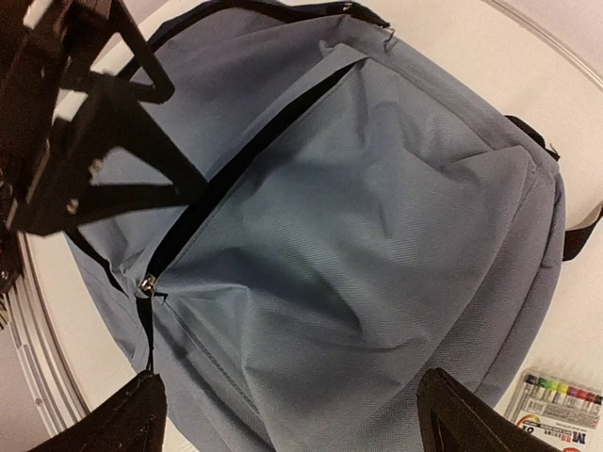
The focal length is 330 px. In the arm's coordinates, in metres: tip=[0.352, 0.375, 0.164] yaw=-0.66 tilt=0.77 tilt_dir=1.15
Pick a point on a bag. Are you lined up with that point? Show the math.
Bag: at (369, 242)
Going straight down, the gripper lands at: (328, 361)
Gap right in the image ≈ 0.024 m
Gap up in the image ≈ 0.064 m
Image right, in the arm's axes = (cos(yaw), sin(yaw)) = (cos(-0.66), sin(-0.66)) = (0.790, -0.613)
Image up, in the arm's axes = (-sin(yaw), cos(yaw)) = (0.613, 0.790)
Move = gap right × image right + gap up × image up = 0.024 × (0.790, -0.613) + 0.064 × (0.613, 0.790) = (0.058, 0.036) m
New position = tip + move = (0.352, 0.375) + (0.058, 0.036) = (0.410, 0.411) m
Length of the move = √(0.058² + 0.036²) = 0.068 m
Lined up (within 0.02 m)? 0.068 ≥ 0.02, so no
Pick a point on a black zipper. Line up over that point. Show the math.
Black zipper: at (187, 225)
Going straight down, the gripper lands at: (328, 361)
Gap right in the image ≈ -0.088 m
Gap up in the image ≈ 0.080 m
Image right, in the arm's axes = (cos(yaw), sin(yaw)) = (cos(-0.66), sin(-0.66)) = (0.790, -0.613)
Image up, in the arm's axes = (-sin(yaw), cos(yaw)) = (0.613, 0.790)
Move = gap right × image right + gap up × image up = -0.088 × (0.790, -0.613) + 0.080 × (0.613, 0.790) = (-0.020, 0.117) m
New position = tip + move = (0.352, 0.375) + (-0.020, 0.117) = (0.332, 0.492) m
Length of the move = √((-0.020)² + 0.117²) = 0.119 m
Already lined up (within 0.02 m)? 0.119 ≥ 0.02, so no
